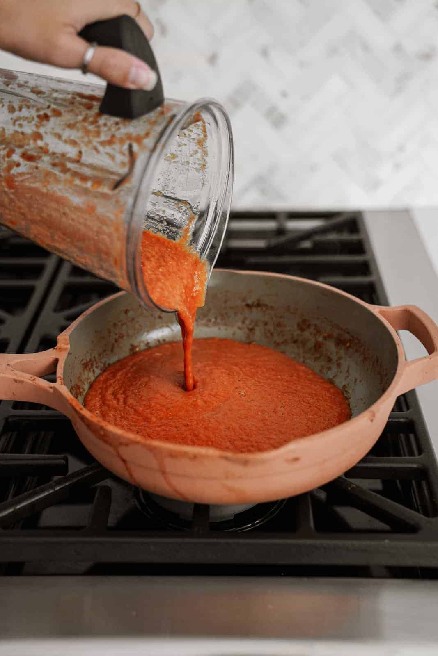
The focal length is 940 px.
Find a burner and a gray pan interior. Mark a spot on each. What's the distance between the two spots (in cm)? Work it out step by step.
Burner: at (216, 513), depth ≈ 68.8 cm
Gray pan interior: at (249, 321), depth ≈ 88.2 cm
Offset in the image plane ≈ 14.5 cm
Depth offset = 88.2 - 68.8 = 19.4 cm
Straight-line distance = √(offset in the image plane² + depth offset²) = √(14.5² + 19.4²) = 24.2 cm
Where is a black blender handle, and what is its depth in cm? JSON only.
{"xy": [136, 47], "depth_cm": 63.7}
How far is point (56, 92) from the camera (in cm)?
69.3
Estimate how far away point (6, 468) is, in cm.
70.0
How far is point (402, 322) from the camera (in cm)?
76.8
